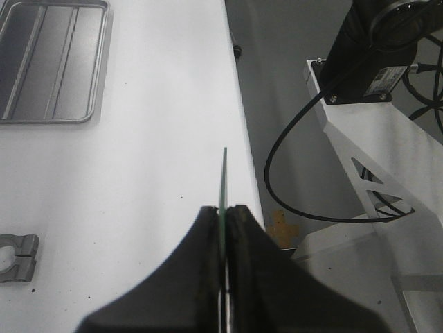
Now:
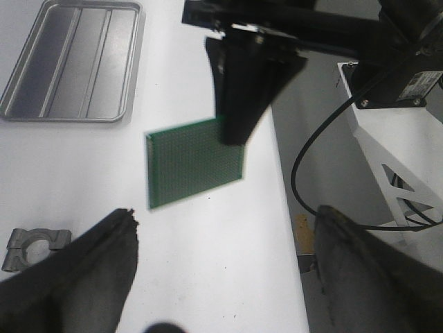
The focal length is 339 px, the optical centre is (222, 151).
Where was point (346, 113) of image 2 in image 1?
[316, 108]
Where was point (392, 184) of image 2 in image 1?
[362, 177]
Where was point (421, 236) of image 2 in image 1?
[391, 227]
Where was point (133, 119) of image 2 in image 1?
[102, 119]
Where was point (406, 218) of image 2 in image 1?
[377, 210]
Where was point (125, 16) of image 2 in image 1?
[93, 14]
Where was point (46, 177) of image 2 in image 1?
[10, 181]
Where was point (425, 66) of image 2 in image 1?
[389, 62]
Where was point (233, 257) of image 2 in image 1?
hidden
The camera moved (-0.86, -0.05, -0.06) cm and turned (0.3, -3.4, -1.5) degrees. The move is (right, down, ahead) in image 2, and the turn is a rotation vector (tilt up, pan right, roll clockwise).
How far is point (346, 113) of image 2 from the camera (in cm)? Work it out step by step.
Same point in image 1: (316, 108)
Lens distortion: small
Without the rotation = (316, 108) rotated by (-0.3, 3.4, 1.5) degrees = (339, 112)
Parallax in x = 339 - 346 = -7 px, too small to triangulate
Estimated depth ≈ 46.1 cm
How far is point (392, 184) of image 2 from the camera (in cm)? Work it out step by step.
Same point in image 1: (362, 177)
Lens distortion: small
Without the rotation = (362, 177) rotated by (-0.3, 3.4, 1.5) degrees = (385, 184)
Parallax in x = 385 - 392 = -7 px, too small to triangulate
Estimated depth ≈ 47.3 cm
